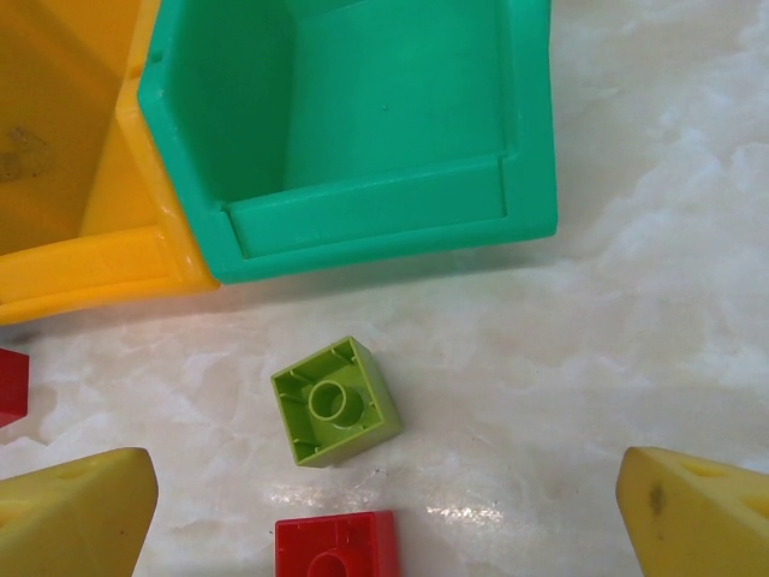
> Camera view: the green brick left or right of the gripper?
Left
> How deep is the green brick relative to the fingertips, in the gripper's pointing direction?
Approx. 2.3 in
